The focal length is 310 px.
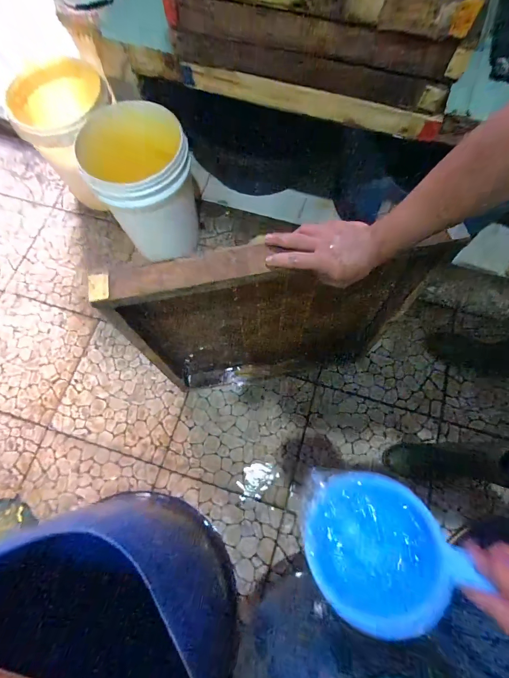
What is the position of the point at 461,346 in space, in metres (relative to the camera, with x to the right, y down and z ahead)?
(0.682, 0.031, 1.045)

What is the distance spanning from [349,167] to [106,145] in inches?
30.48

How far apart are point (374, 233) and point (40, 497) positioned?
1.105 m

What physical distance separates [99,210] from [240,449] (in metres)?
1.048

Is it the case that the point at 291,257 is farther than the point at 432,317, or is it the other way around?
the point at 432,317

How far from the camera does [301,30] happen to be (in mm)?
633

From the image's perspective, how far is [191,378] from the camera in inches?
38.15

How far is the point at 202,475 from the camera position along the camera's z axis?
0.905 m

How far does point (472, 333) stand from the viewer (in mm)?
1047

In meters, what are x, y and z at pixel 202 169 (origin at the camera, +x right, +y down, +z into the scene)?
(-0.196, -0.624, 1.192)

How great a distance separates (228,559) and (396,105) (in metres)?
1.171

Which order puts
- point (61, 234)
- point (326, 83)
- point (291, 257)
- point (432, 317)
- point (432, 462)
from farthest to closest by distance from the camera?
point (61, 234)
point (432, 317)
point (432, 462)
point (326, 83)
point (291, 257)

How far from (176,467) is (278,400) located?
1.217ft

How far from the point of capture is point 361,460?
91.6 cm

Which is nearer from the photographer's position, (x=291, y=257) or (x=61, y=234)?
(x=291, y=257)

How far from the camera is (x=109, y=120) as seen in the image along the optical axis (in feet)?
2.943

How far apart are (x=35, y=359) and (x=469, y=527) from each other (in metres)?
1.427

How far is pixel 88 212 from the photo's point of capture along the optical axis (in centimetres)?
125.6

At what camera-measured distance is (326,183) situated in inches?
46.42

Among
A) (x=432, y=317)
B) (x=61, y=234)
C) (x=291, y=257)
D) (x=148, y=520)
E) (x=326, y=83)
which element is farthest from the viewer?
(x=61, y=234)

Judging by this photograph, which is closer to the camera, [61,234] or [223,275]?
[223,275]

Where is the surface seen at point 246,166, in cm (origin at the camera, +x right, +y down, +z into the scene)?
(-3.1, -62.2, 117.5)

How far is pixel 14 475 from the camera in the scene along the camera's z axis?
920mm
